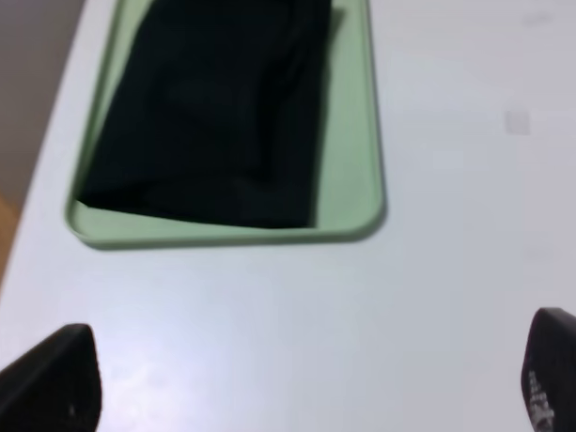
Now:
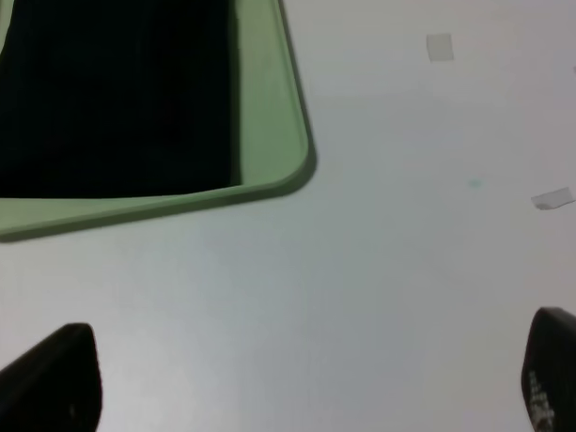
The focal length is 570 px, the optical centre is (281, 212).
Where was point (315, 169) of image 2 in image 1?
[386, 219]
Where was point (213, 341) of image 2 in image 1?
[276, 369]
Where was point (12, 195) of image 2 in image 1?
[111, 209]
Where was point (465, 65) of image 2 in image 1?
[540, 140]
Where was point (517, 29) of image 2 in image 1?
out of view
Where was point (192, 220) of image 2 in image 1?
[267, 253]
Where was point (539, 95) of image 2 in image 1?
out of view
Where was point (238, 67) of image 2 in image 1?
[324, 115]
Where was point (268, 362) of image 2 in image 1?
[324, 397]
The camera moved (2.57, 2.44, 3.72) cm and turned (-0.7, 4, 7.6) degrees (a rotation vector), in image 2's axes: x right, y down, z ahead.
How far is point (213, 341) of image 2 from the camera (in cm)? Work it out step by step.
In image 1: (276, 369)
Lens distortion: small
With the camera's turn undone = (276, 369) rotated by (0.7, -4, -7.6) degrees = (257, 364)
Shift in x = 257 - 213 = 44 px
Pixels from centre = 257 - 281 = -24 px
Depth = (focal length * move right - pixels from centre * move ahead) / shift = (570 * 2.57 - (-24) * 3.72) / 44 = (1464.9 - (-89.28)) / 44 = 1554.18 / 44 = 35.3 cm
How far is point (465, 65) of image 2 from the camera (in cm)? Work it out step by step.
In image 1: (540, 140)
Lens distortion: small
With the camera's turn undone = (540, 140) rotated by (0.7, -4, -7.6) degrees = (482, 105)
Shift in y = 105 - 65 = 40 px
Pixels from centre = 105 - 212 = -107 px
Depth = (focal length * move down - pixels from centre * move ahead) / shift = (570 * 2.44 - (-107) * 3.72) / 40 = (1390.8 - (-398.04)) / 40 = 1788.84 / 40 = 44.7 cm
